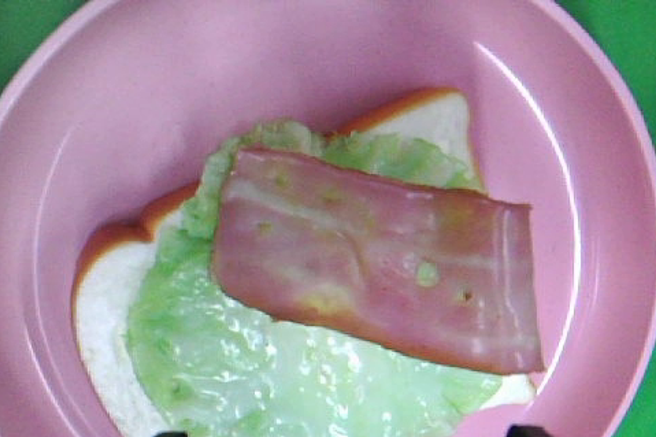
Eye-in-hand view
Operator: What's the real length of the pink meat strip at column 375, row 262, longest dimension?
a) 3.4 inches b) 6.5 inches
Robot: a
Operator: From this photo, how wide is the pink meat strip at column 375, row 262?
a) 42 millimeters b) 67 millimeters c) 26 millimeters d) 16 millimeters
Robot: a
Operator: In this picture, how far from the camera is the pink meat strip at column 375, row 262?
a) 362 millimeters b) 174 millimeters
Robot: b
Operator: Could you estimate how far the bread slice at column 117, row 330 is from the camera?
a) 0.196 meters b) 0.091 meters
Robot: a
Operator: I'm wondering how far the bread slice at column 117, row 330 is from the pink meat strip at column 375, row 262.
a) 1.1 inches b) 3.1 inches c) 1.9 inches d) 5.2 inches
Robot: b
